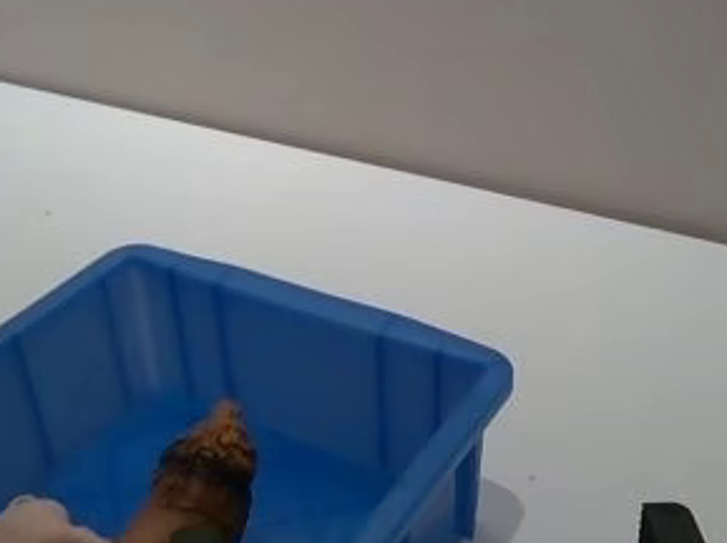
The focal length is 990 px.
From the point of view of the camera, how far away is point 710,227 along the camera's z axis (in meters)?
0.544

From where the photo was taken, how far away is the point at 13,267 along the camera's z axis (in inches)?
21.21

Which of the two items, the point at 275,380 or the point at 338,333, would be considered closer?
the point at 338,333

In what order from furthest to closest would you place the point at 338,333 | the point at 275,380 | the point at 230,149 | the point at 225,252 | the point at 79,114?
the point at 79,114
the point at 230,149
the point at 225,252
the point at 275,380
the point at 338,333

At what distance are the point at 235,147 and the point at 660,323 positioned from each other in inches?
11.79

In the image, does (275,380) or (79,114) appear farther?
(79,114)

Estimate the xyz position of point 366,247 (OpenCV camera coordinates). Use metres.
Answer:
(0.002, -0.013, 0.540)

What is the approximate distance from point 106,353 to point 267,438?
74 mm

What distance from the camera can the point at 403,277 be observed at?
51.6cm

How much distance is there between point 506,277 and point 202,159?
222 millimetres

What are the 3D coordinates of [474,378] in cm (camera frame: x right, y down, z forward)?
(3.9, 3.8, 34.7)

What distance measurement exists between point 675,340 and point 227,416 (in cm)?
23.5

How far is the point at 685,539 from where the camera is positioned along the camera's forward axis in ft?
0.545

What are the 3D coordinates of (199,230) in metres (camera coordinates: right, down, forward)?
(-0.092, -0.023, 0.562)

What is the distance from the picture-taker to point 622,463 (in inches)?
15.71

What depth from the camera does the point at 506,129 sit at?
22.54 inches

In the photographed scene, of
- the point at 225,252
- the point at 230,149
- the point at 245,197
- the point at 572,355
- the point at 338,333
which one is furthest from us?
the point at 230,149

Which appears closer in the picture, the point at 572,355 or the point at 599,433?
the point at 599,433

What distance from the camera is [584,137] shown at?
552mm

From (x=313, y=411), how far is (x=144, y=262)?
9.0 centimetres

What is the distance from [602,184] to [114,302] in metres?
0.291

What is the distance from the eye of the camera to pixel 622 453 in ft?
1.323

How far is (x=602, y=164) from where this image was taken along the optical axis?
0.555 metres
